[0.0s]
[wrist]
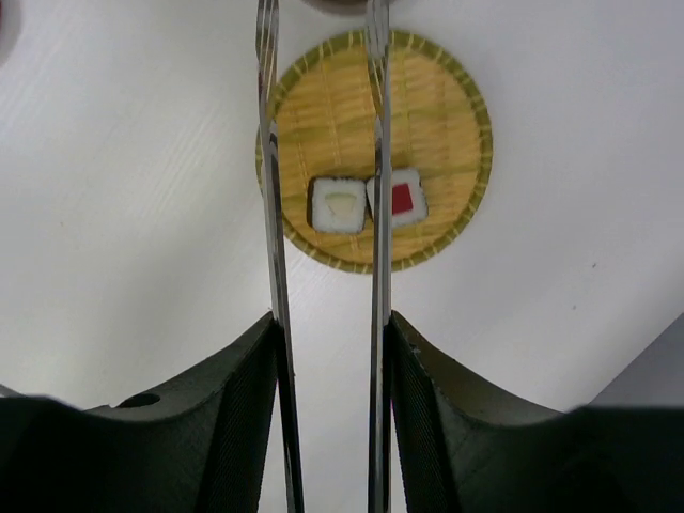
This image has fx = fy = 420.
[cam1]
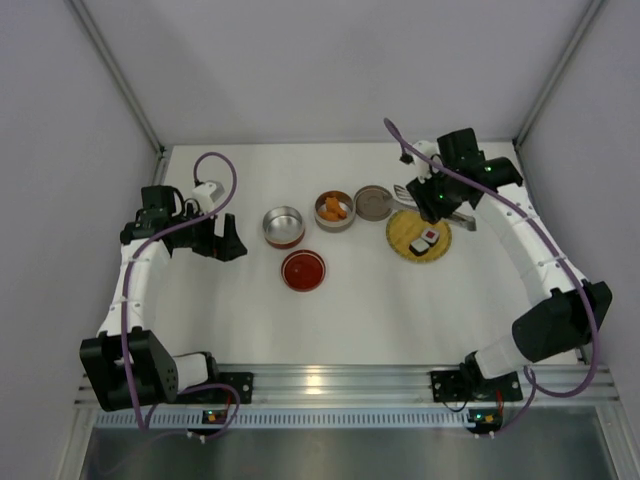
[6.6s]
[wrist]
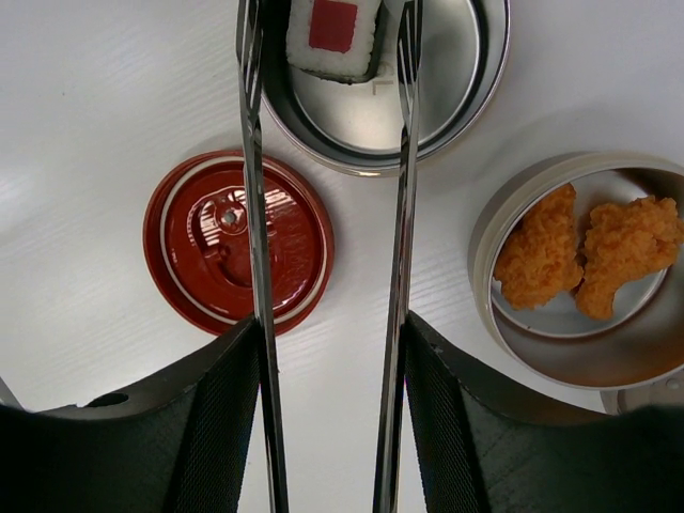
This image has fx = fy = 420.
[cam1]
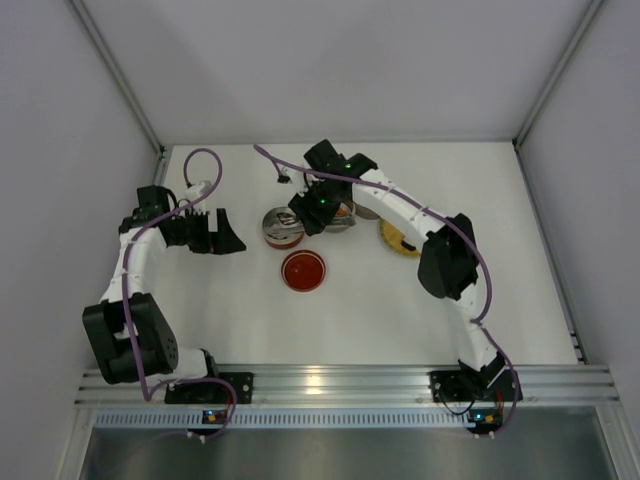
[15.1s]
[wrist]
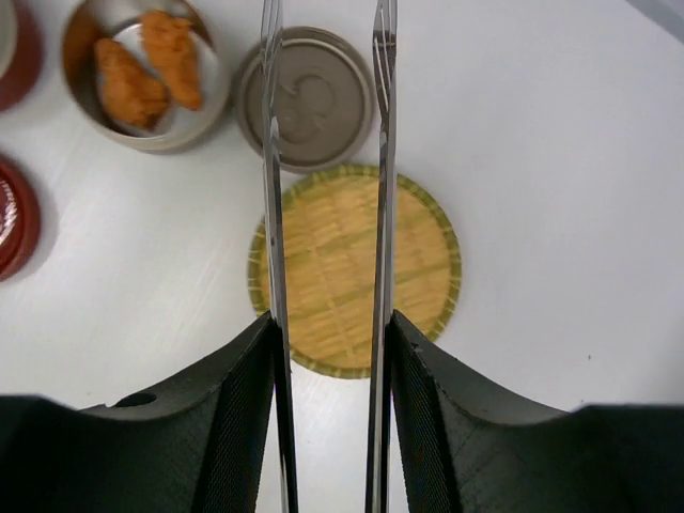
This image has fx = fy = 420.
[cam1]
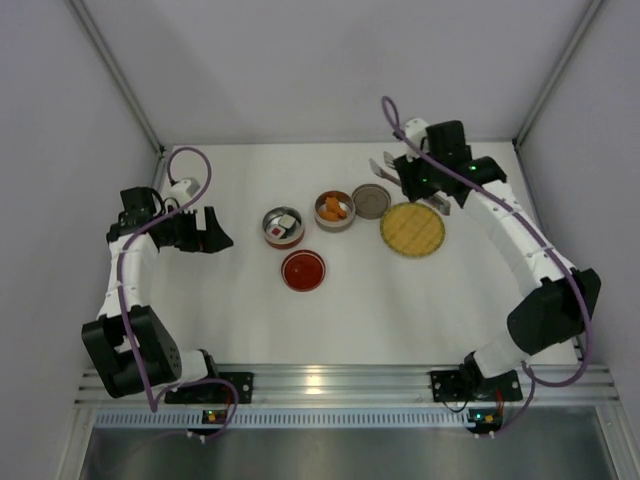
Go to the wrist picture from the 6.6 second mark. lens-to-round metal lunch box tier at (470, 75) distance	8.6 inches
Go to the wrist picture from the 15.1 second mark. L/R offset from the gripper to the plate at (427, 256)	3.1 inches to the right
